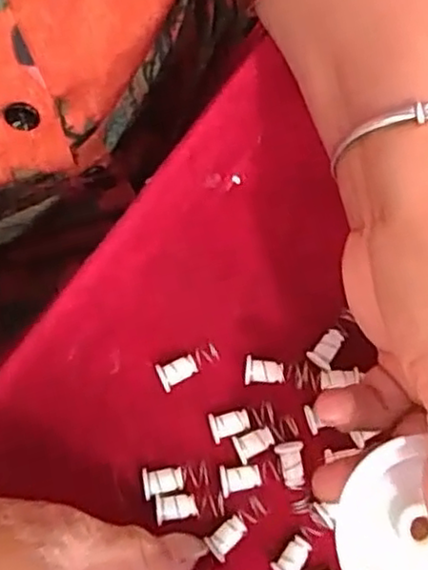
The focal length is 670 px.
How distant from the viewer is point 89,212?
1.292 ft

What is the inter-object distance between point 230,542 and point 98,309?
0.107 m

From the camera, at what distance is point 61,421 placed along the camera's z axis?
28.6cm

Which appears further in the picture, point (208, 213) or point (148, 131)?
point (148, 131)

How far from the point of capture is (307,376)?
0.930ft

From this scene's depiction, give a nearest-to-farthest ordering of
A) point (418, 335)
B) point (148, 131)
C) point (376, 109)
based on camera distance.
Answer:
point (418, 335) < point (376, 109) < point (148, 131)

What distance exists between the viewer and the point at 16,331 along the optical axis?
1.409ft

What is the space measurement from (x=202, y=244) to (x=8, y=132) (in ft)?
0.311

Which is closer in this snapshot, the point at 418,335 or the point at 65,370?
the point at 418,335

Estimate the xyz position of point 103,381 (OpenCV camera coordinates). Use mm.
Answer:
(-46, 39, 287)

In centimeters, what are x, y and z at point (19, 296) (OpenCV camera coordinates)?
(-12.6, 0.6, 43.8)

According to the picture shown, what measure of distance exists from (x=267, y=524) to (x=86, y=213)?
203mm

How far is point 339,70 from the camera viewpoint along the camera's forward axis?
237mm

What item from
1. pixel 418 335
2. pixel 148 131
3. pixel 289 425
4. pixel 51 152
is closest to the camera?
pixel 418 335

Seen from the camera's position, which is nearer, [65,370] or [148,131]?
[65,370]

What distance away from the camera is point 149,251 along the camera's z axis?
0.955ft

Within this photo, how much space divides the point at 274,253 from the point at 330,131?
0.066 metres

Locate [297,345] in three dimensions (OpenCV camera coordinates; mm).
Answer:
(36, 25, 286)

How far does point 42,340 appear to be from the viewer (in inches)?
11.44

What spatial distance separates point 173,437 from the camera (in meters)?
0.285

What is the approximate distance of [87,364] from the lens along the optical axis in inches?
11.35

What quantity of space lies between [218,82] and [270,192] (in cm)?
16.2

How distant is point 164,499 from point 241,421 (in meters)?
0.042
